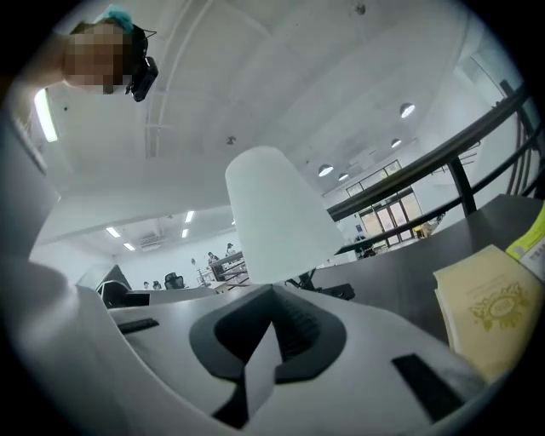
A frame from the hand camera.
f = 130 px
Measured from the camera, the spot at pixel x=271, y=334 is 32.4 centimeters away.
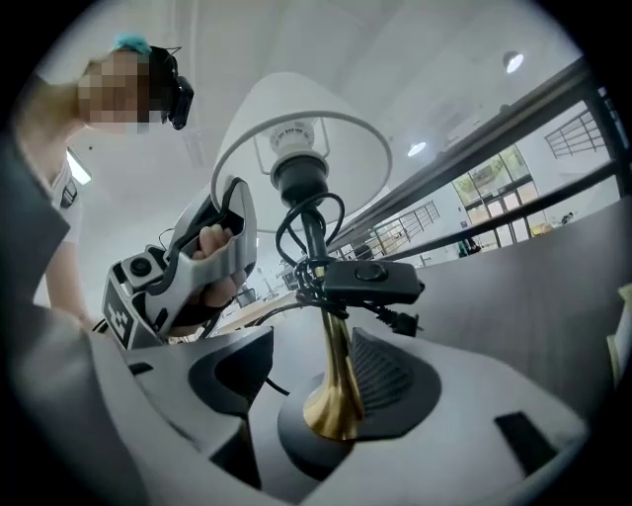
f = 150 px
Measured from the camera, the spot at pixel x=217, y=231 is 9.8 centimeters away.
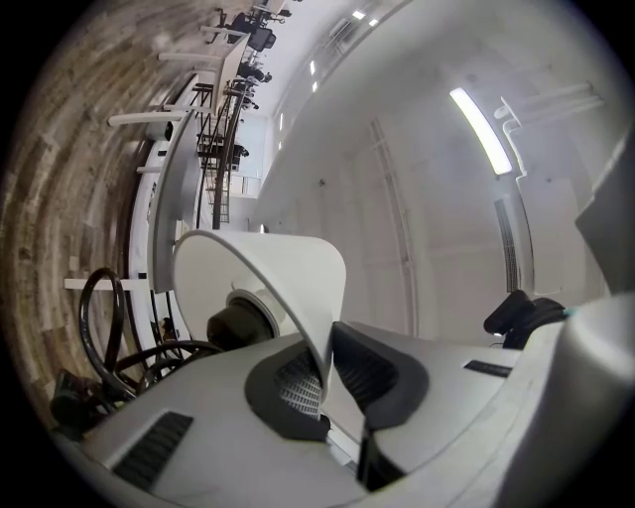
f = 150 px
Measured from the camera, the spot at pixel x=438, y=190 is 176.6 centimeters away.
